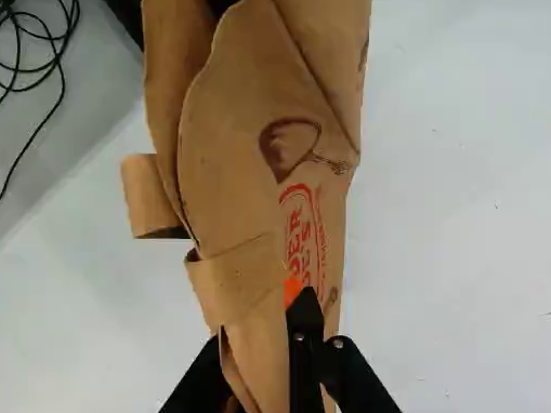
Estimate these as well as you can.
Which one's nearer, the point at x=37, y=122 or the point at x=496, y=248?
The point at x=496, y=248.
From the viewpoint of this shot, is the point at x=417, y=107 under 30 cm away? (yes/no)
No.
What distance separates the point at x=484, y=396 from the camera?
Roughly 51.1 cm.
